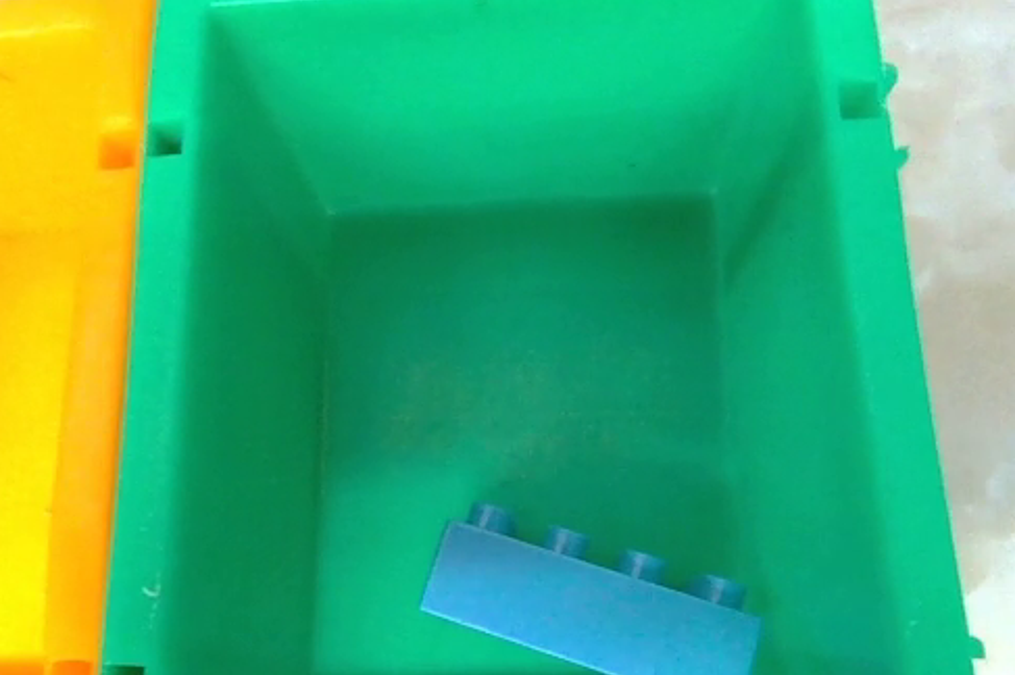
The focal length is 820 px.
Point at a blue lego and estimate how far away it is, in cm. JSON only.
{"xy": [676, 644], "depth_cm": 15.3}
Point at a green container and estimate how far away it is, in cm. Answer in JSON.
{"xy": [524, 228], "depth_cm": 21.0}
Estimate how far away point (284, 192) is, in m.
0.183
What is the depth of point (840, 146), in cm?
12.7
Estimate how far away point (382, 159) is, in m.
0.195
